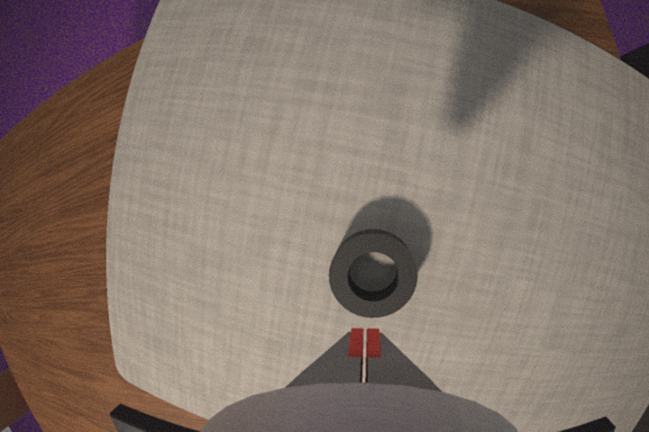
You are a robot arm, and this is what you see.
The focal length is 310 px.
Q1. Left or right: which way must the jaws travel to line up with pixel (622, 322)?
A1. Right.

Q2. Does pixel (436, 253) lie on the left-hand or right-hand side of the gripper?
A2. Right.

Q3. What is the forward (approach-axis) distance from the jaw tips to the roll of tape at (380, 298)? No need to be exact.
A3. 8 cm.

